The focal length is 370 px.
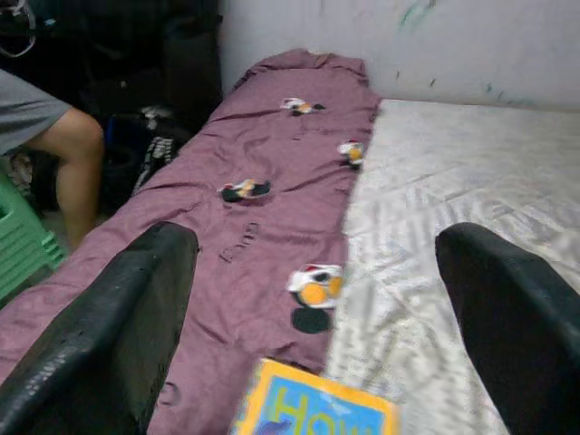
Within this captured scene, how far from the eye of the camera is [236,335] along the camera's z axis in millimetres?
459

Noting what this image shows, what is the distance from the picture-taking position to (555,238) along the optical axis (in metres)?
0.641

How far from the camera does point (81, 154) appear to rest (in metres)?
0.922

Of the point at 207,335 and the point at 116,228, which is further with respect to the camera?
the point at 116,228

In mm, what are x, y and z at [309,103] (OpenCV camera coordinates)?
(54, -326, 1093)

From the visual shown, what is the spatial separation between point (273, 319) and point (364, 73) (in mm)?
962

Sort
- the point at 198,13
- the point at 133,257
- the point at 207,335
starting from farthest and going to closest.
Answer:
the point at 198,13
the point at 207,335
the point at 133,257

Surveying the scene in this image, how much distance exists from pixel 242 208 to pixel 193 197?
0.115 meters

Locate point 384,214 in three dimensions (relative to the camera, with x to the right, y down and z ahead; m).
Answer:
(0.179, 0.001, 0.707)

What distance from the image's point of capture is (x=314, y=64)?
3.949ft

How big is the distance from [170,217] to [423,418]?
0.506 metres

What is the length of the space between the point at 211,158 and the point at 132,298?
828 mm

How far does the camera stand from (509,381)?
7.2 centimetres

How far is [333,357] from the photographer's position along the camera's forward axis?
0.460 meters

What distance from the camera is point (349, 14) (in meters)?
1.166

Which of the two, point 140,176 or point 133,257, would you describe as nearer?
point 133,257

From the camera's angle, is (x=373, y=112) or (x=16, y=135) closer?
(x=16, y=135)

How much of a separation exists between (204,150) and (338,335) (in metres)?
0.577

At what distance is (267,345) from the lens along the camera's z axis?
451 mm

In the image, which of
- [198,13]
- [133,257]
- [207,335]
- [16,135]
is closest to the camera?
[133,257]

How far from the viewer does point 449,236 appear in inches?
3.81

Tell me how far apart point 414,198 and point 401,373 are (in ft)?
1.321

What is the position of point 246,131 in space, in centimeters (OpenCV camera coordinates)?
(-11.5, -21.4, 96.4)
